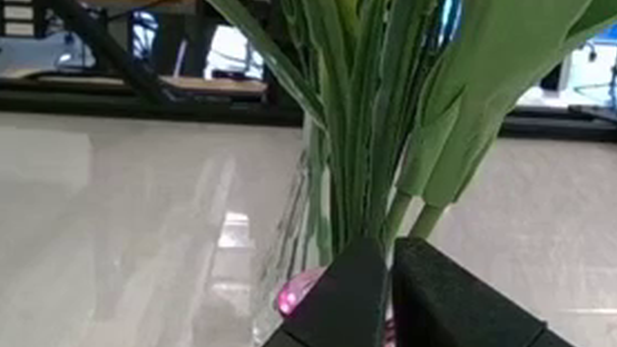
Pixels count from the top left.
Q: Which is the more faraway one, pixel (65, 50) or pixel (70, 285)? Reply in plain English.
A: Looks like pixel (65, 50).
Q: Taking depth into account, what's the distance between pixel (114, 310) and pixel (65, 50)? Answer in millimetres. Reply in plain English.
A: ~512 mm
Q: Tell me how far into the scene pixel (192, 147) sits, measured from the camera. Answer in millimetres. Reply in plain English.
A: Pixel (192, 147) sits about 706 mm away.
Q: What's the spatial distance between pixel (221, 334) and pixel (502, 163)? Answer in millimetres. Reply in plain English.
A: 384 mm or so.
